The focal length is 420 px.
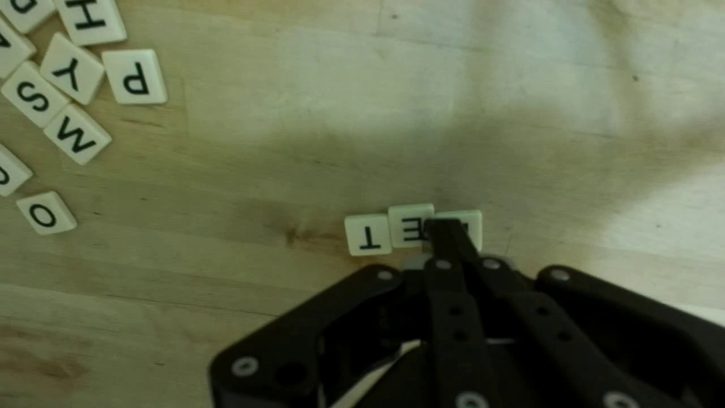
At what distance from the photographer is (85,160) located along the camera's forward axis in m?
0.168

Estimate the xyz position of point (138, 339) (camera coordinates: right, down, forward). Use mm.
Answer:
(-123, 72, 225)

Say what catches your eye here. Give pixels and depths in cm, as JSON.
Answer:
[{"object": "table", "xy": [187, 244], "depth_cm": 19.1}]

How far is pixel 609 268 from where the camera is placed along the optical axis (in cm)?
18.0

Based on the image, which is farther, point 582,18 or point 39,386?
point 39,386

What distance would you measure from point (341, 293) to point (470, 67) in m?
0.089

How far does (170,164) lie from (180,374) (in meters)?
0.134

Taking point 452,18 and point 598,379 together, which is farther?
point 452,18

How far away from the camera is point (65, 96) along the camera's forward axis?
156mm

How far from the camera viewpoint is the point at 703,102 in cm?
14.4

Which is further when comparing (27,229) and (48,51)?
(27,229)

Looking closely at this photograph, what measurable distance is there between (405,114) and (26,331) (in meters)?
0.239

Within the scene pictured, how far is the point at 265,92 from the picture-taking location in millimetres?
153

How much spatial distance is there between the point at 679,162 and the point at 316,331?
0.484 ft

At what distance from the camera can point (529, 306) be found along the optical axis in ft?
0.323

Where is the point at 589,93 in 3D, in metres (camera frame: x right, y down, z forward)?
(0.078, -0.039, 0.145)

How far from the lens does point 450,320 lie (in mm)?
93

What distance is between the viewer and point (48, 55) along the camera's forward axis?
14.8cm
